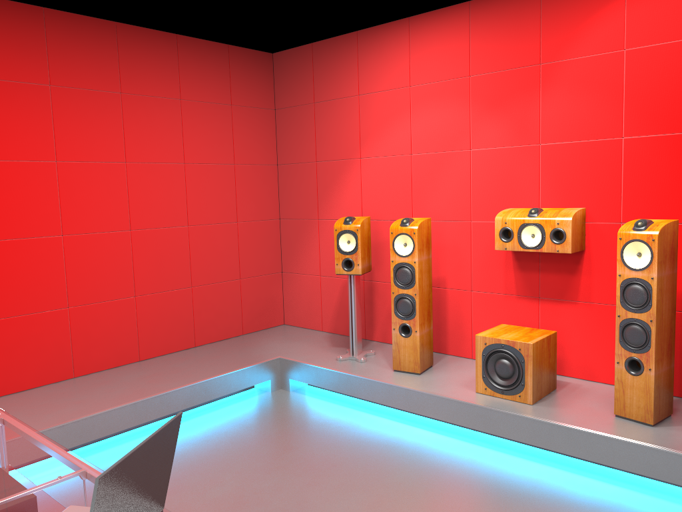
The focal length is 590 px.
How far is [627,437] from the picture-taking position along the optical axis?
2891 millimetres

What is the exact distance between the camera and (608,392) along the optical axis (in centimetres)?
352

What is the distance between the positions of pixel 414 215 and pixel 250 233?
61.7 inches

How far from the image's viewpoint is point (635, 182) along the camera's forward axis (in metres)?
3.44

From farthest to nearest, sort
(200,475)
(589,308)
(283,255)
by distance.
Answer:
(283,255) > (589,308) > (200,475)

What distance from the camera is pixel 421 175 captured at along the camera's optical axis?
4419 mm

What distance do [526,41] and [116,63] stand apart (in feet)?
9.34

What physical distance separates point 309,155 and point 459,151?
4.91 ft

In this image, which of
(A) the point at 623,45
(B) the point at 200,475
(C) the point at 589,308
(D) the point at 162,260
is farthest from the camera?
(D) the point at 162,260

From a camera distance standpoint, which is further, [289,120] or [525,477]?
[289,120]

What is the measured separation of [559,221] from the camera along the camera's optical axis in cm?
353

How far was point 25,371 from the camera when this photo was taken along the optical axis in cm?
390

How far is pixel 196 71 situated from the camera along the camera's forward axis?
475 centimetres

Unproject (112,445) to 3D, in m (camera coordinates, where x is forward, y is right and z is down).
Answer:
(3.59, -1.39, 1.15)

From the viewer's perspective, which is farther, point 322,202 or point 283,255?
point 283,255

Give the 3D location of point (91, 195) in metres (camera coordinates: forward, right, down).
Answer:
(4.17, -1.76, -0.43)

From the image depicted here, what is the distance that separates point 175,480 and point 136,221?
6.74 feet

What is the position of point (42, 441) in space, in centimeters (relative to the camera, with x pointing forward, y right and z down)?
(198, -100, 62)

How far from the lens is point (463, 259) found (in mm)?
4254

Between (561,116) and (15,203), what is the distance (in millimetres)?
3509

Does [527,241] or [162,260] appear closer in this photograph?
[527,241]

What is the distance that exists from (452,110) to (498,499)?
102 inches

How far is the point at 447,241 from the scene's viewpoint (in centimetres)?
432
